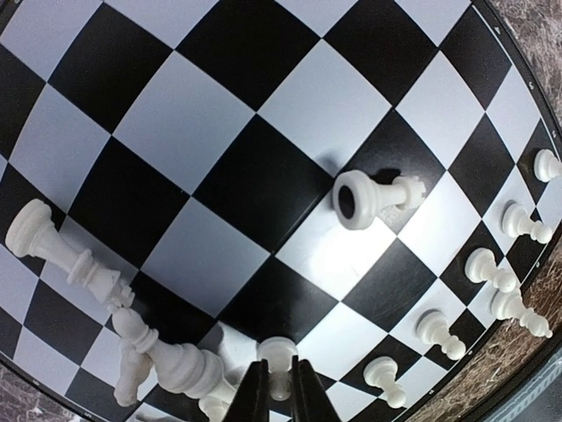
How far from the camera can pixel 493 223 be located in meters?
0.11

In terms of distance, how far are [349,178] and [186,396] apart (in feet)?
0.36

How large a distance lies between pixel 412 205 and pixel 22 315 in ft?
0.52

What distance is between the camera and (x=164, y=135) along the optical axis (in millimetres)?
83

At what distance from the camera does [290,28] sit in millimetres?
79

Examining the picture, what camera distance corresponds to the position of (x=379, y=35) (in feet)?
0.27

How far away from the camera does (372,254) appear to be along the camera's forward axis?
10.3 centimetres

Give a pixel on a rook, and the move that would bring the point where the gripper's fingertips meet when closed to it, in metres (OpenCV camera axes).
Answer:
[373, 196], offset (0.025, -0.058, -0.013)

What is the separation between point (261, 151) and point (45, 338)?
0.390 ft

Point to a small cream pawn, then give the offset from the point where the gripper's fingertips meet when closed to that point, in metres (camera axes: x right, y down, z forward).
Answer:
(279, 352), offset (0.000, -0.005, 0.006)

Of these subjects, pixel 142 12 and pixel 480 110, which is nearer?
pixel 142 12

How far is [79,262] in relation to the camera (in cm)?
7.8

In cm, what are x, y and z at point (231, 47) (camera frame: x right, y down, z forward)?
(-1.2, -4.8, 7.9)

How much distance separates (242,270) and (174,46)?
74 millimetres

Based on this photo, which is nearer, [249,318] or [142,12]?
[142,12]

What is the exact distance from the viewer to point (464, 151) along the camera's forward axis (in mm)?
98

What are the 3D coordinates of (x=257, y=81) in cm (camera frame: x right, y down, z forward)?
(-0.5, -3.8, 8.3)

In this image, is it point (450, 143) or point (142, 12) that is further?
point (450, 143)

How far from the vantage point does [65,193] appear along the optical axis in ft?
0.27
